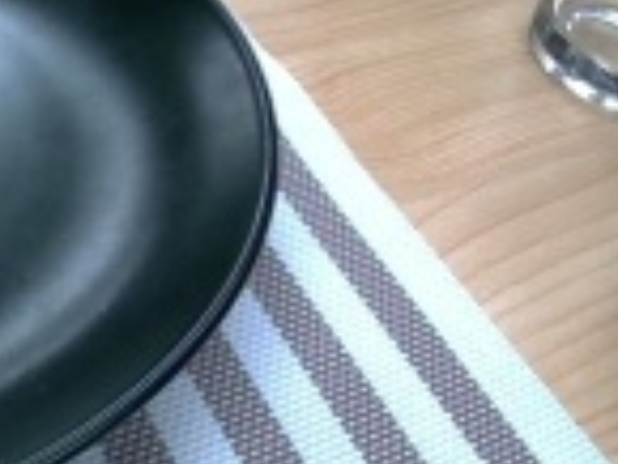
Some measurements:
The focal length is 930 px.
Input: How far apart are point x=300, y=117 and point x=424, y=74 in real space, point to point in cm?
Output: Straight line: 5.0 cm.
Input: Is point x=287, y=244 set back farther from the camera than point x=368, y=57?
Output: No
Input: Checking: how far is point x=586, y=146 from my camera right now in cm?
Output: Close to 27.1 cm.
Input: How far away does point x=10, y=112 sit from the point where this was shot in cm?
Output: Looks like 21.0 cm.
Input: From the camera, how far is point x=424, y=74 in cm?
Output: About 27.7 cm from the camera.
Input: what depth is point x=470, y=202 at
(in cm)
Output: 24.1 cm, roughly.
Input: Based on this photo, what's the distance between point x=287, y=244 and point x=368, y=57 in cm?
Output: approx 8.6 cm
